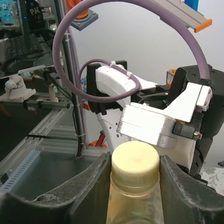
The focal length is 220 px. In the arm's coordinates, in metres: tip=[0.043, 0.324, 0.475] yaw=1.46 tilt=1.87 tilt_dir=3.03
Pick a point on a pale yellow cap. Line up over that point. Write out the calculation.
Pale yellow cap: pixel (135, 159)
Going straight down, the gripper lands at: (135, 158)
Error right in the picture ≈ 0.000 m
Error up in the picture ≈ -0.015 m
Picture right, in the arm's axes = (cos(yaw), sin(yaw)) = (cos(1.46), sin(1.46)) = (0.111, 0.994)
Picture up, in the arm's axes = (-sin(yaw), cos(yaw)) = (-0.994, 0.111)
Move = error right × picture right + error up × picture up = 0.000 × (0.111, 0.994) + (-0.015) × (-0.994, 0.111) = (0.015, -0.002) m
Goal = tip + move = (0.043, 0.324) + (0.015, -0.002) = (0.058, 0.322) m
Distance to move = √(0.015² + (-0.002)²) = 0.015 m
Lined up before the move (within 0.02 m)? 0.015 < 0.02, so yes
